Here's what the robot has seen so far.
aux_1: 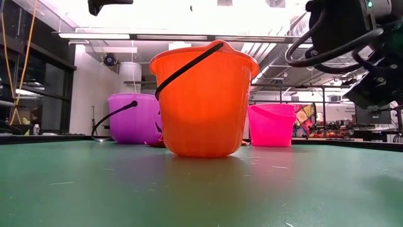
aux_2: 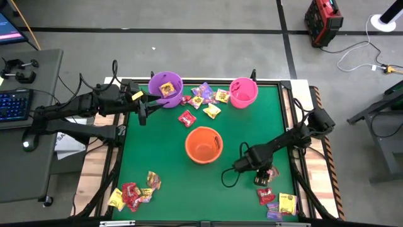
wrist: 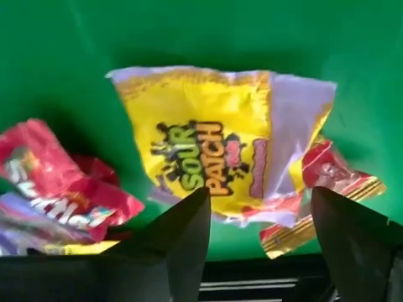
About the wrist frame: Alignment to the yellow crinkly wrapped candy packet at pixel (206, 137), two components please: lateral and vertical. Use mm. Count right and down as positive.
(-23, -25)
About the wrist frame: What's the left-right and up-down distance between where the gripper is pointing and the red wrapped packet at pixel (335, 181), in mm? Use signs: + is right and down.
(32, -1)
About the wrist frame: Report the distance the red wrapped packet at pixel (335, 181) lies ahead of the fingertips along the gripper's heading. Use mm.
13
